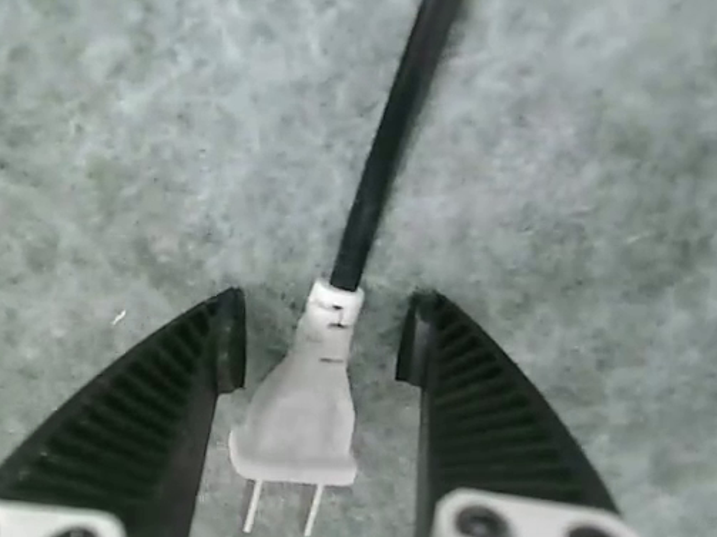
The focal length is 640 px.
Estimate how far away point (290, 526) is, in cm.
14.5
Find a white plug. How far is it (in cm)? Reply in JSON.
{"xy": [292, 439], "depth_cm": 12.1}
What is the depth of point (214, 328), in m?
0.107
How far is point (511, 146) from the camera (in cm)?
10.3
